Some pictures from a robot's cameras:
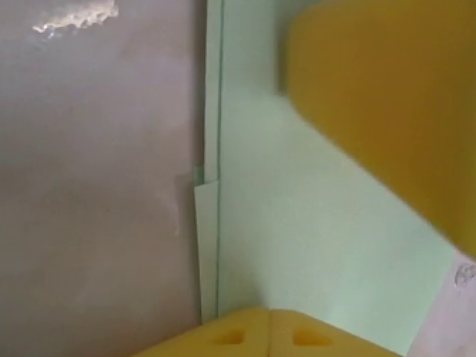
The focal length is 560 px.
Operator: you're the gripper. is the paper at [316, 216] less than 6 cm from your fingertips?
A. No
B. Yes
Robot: B.
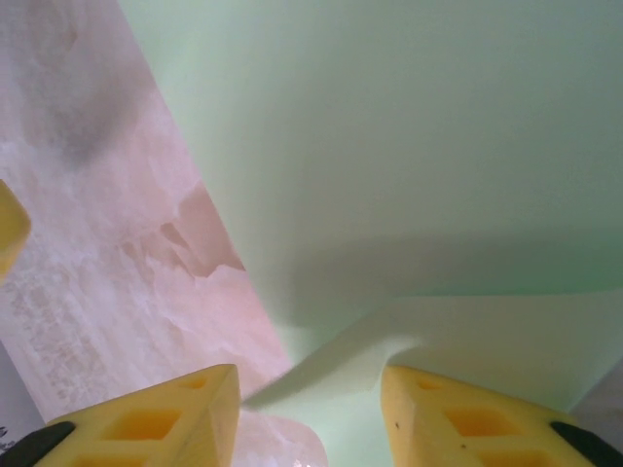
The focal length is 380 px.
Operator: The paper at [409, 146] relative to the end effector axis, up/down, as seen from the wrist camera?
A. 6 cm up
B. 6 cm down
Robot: A.
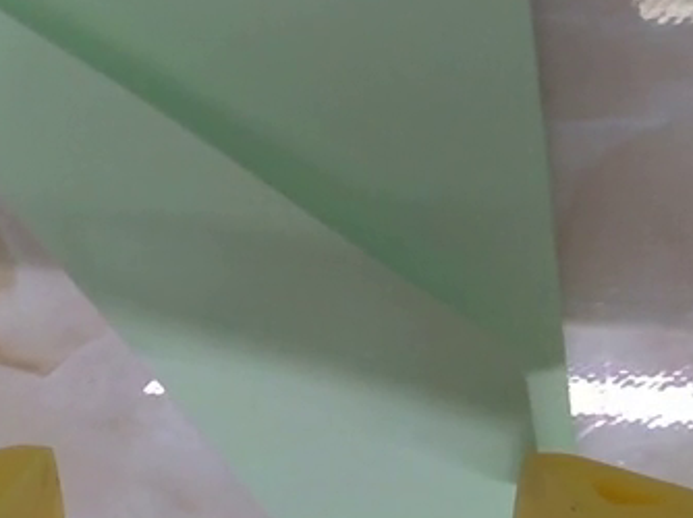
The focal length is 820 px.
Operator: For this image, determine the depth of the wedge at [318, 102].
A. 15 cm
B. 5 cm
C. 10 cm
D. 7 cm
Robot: C.
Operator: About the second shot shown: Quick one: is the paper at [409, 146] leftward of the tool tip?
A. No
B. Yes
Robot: A.
